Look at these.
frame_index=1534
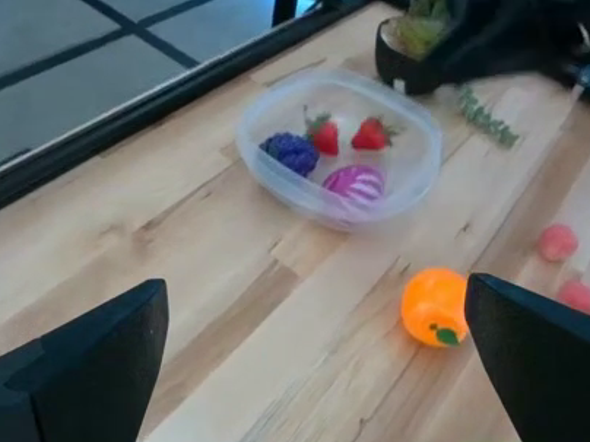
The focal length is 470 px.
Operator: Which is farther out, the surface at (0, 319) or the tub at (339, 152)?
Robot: tub at (339, 152)
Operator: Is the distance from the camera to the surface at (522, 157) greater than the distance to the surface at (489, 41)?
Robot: yes
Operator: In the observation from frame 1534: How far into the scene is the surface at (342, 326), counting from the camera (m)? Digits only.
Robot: 0.358
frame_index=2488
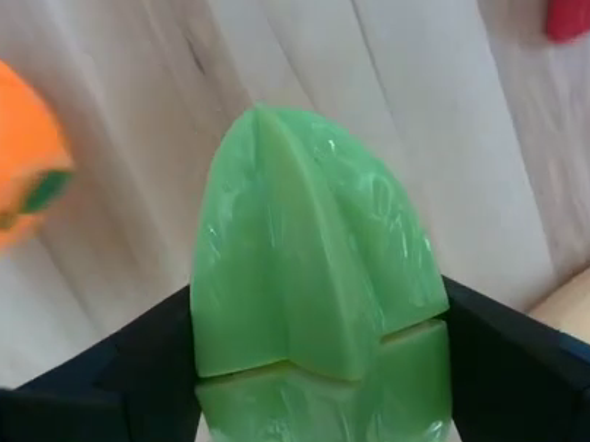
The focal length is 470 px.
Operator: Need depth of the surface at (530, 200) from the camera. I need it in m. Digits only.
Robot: 0.185
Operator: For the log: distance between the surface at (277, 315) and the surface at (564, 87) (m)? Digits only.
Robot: 0.156
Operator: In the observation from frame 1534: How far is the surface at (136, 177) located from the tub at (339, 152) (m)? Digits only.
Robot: 0.198
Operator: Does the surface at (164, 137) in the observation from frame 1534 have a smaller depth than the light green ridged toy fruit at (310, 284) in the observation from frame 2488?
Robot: no
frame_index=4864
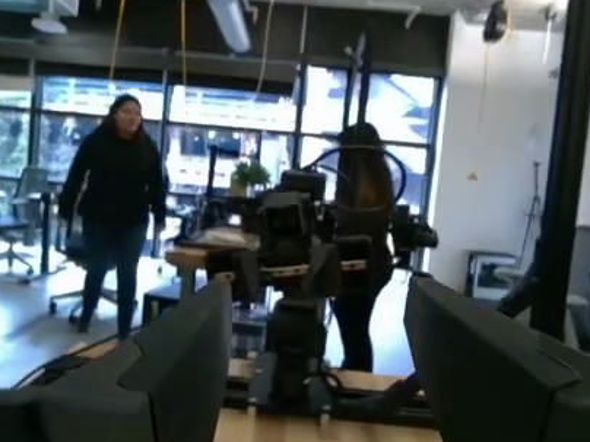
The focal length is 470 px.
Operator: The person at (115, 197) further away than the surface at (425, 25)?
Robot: no
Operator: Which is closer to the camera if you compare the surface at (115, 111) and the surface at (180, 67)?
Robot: surface at (115, 111)
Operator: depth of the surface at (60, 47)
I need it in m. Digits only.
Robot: 4.755
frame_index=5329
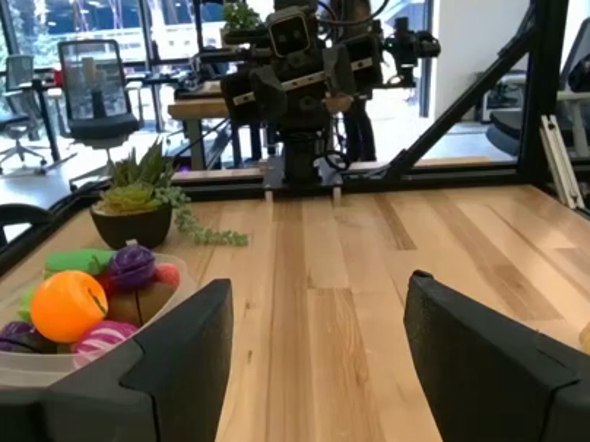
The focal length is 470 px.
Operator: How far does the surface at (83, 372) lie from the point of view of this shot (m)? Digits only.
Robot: 0.063
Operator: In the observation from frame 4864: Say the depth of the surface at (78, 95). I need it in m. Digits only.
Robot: 4.803
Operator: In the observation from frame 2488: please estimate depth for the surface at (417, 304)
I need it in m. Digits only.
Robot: 0.087
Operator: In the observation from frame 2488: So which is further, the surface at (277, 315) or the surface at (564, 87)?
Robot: surface at (564, 87)
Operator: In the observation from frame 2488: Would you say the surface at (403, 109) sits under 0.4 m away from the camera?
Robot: yes
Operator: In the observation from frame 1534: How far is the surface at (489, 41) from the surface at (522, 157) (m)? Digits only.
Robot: 0.227
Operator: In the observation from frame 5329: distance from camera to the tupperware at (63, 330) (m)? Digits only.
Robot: 0.331
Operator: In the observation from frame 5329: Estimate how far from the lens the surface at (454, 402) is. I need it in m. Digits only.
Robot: 0.083
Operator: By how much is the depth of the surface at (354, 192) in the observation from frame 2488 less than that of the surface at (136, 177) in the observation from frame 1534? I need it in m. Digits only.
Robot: 0.335
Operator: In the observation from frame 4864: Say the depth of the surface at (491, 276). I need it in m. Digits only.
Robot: 5.055
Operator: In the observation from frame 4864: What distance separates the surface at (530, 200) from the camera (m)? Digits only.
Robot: 5.036
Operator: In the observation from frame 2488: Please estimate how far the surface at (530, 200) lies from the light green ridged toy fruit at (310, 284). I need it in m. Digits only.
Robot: 0.136
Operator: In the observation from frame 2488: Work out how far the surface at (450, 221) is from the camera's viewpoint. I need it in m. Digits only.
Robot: 0.177
